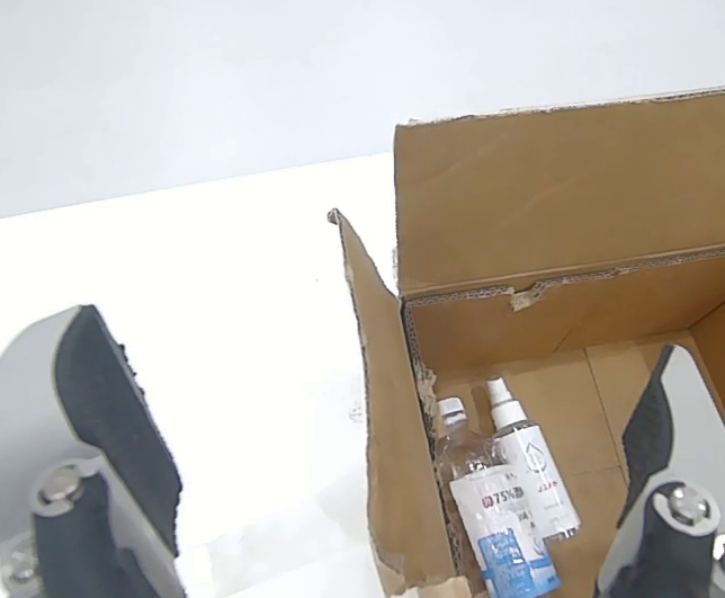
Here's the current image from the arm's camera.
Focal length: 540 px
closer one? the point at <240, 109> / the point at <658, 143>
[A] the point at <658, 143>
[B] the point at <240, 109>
A
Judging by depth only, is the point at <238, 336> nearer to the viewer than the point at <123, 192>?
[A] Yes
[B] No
A
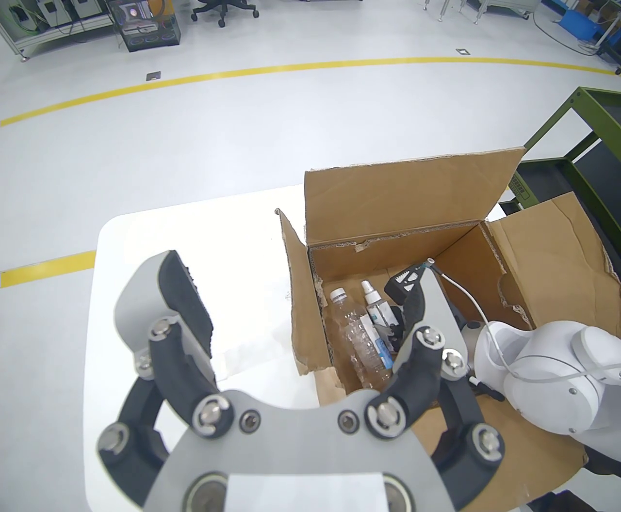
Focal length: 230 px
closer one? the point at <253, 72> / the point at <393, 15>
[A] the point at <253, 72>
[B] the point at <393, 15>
A
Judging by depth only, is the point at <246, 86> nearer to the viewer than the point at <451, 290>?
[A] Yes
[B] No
B
